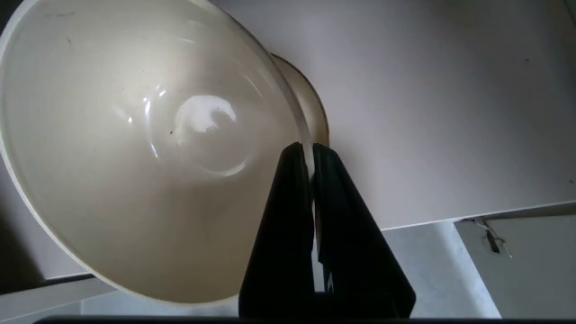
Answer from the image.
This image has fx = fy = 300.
Prompt: Locate a bowl and estimate the distance from the camera (mm).
Response: <154, 154>, 178 millimetres

Prompt: Please tell me the depth of pixel <570, 291> as seen from the camera. In mm, please.
Response: approx. 198 millimetres

